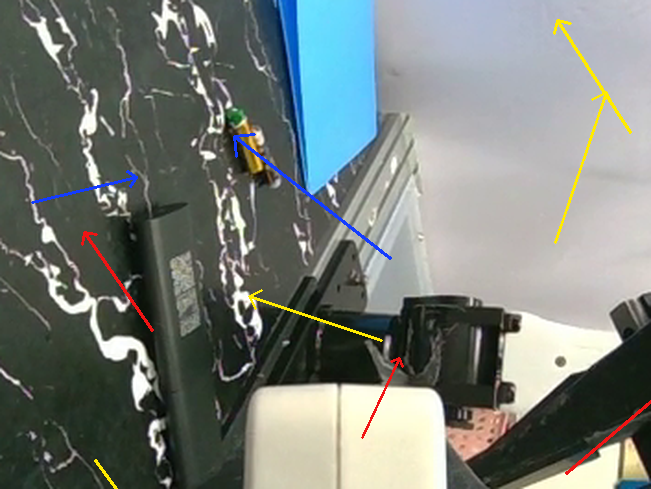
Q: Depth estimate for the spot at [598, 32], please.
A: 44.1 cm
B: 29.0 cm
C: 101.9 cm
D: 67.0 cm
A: D: 67.0 cm
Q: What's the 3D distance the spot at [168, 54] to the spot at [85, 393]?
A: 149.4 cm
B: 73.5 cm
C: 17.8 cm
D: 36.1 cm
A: C: 17.8 cm
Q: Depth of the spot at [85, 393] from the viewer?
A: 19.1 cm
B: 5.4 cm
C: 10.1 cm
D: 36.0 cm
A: D: 36.0 cm
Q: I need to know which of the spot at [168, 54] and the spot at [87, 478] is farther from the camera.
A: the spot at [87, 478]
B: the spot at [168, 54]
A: B: the spot at [168, 54]
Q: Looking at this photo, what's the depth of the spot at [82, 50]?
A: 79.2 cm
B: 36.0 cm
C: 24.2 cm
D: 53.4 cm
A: B: 36.0 cm
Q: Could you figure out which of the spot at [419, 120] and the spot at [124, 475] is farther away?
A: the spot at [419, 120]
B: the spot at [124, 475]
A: A: the spot at [419, 120]
